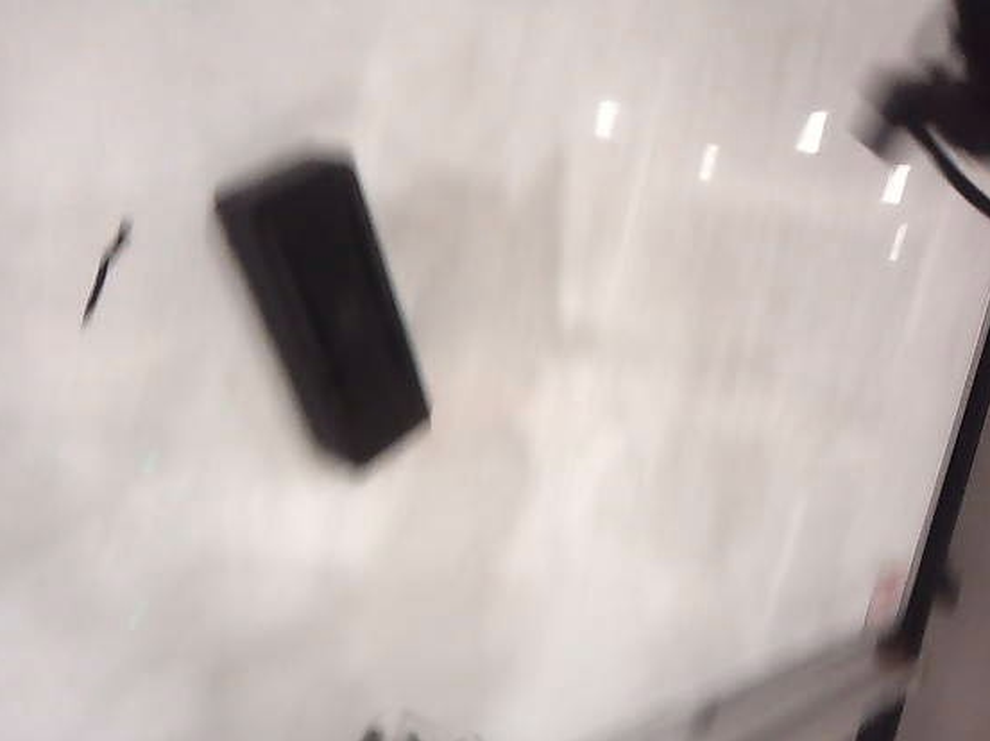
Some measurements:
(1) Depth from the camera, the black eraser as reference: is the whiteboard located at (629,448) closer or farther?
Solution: Farther
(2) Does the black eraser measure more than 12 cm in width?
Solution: No
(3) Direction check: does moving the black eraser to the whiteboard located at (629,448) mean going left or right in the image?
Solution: Right
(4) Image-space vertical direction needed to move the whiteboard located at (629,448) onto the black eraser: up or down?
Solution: Up
